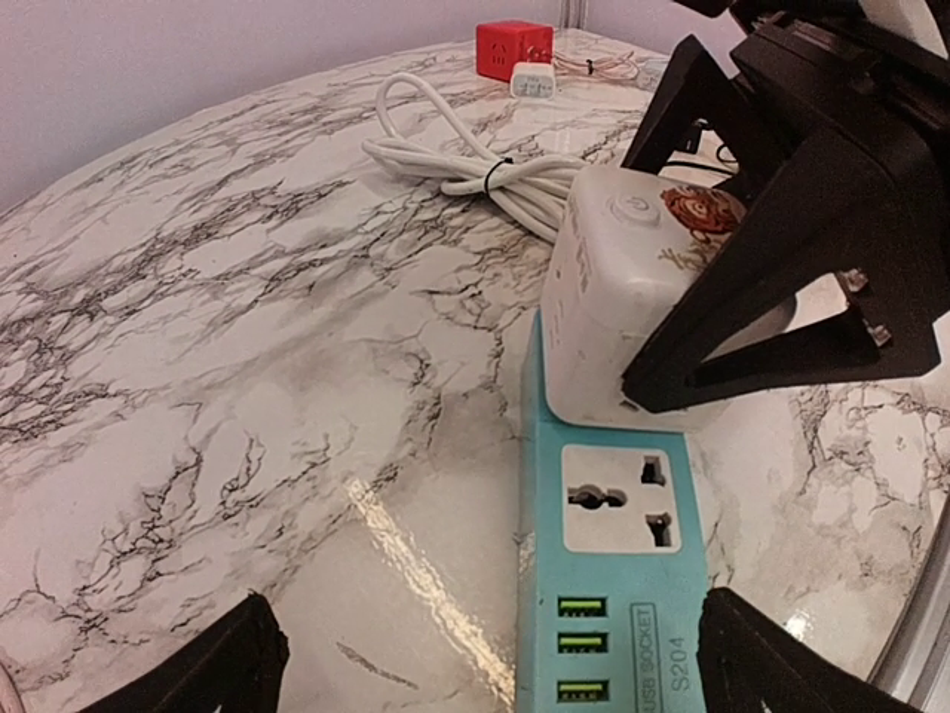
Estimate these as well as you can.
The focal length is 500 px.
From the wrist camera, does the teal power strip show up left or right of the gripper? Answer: right
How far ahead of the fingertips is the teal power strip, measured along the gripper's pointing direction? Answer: approximately 1.3 cm
